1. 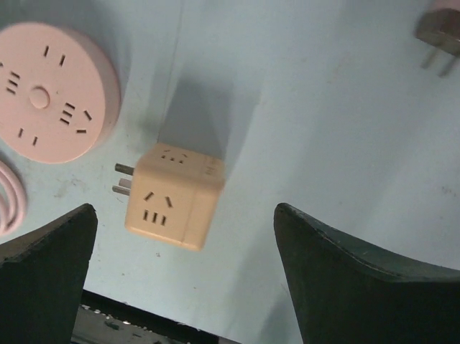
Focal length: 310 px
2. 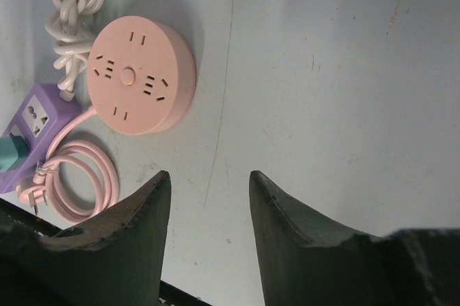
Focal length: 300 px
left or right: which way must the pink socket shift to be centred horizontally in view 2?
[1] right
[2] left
1
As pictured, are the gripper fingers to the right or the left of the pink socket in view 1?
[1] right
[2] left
1
